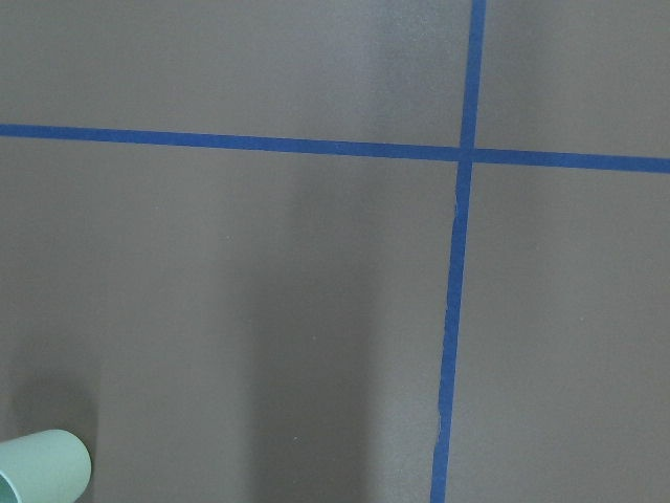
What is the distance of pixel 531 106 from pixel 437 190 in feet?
0.290

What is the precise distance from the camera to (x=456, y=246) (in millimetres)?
347

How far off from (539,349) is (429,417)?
9.1 cm

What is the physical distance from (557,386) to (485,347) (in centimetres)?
5.6

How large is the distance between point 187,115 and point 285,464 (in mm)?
272

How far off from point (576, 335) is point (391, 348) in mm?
129

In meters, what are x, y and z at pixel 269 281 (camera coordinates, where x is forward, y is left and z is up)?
(0.360, 0.049, -0.024)

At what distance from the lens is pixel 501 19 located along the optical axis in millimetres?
347

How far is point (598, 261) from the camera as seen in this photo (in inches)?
13.23

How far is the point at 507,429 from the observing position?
340 millimetres

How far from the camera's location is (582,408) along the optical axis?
13.18 inches

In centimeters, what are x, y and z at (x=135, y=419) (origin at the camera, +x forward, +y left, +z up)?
(36.8, 15.2, -13.0)

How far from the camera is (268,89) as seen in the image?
1.192ft

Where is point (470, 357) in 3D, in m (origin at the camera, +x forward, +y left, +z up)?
(0.344, -0.096, -0.077)

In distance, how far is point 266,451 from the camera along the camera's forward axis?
358 mm

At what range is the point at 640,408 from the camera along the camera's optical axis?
33.1cm

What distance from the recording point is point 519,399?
0.339 metres

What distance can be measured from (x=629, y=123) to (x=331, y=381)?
0.279 m

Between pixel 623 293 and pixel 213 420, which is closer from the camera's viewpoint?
pixel 623 293

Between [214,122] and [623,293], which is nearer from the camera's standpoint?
[623,293]
